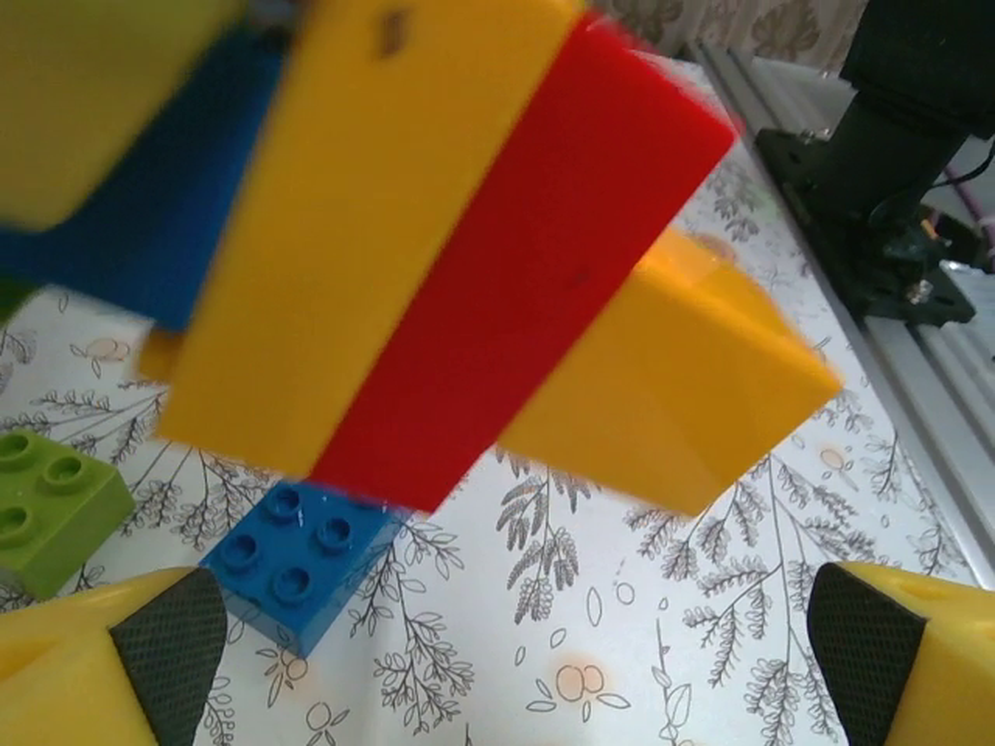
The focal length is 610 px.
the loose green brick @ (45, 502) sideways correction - 12 cm to the left.
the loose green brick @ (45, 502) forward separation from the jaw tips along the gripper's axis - 5 cm.
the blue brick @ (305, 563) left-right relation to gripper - Left.
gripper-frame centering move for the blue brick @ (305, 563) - 5 cm to the left / 4 cm down.
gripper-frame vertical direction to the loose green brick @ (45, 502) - Down.
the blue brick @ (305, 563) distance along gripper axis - 5 cm.
